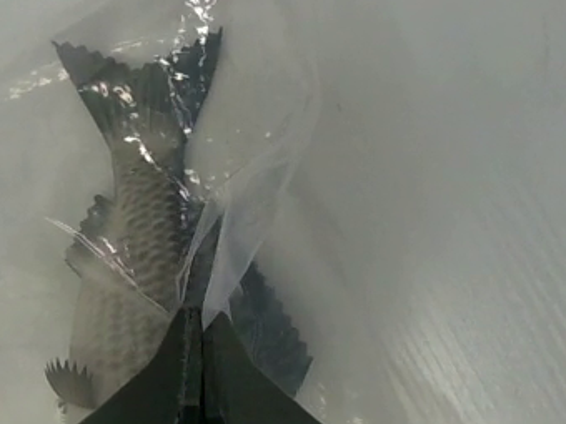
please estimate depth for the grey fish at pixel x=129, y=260 It's 218 millimeters away.
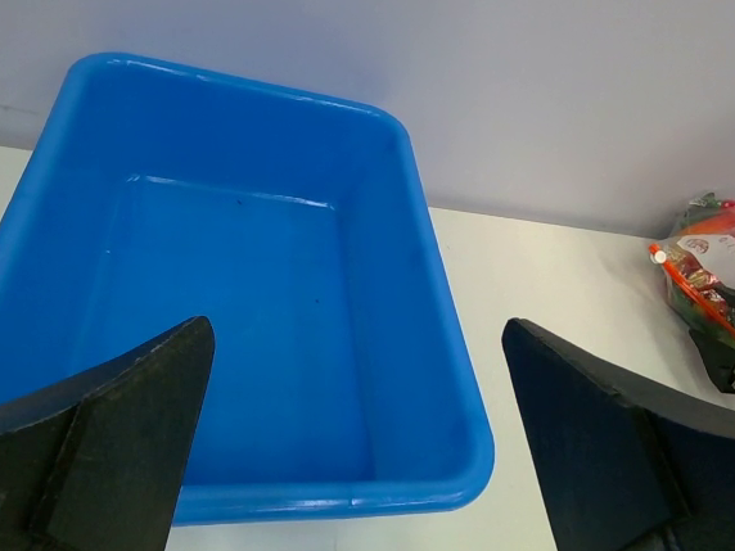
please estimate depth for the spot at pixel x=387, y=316 It's 444 millimeters away.
